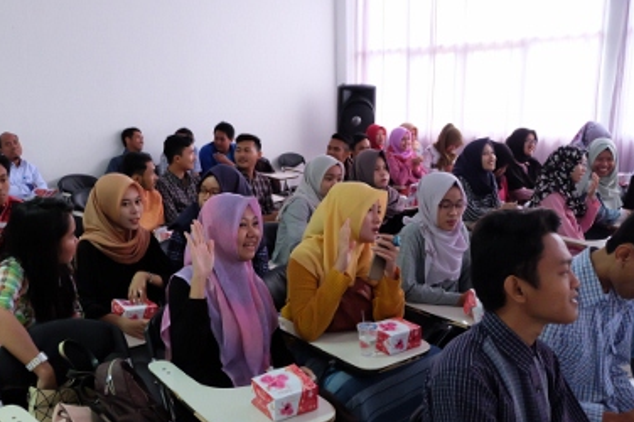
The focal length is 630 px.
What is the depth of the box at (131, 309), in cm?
240.0
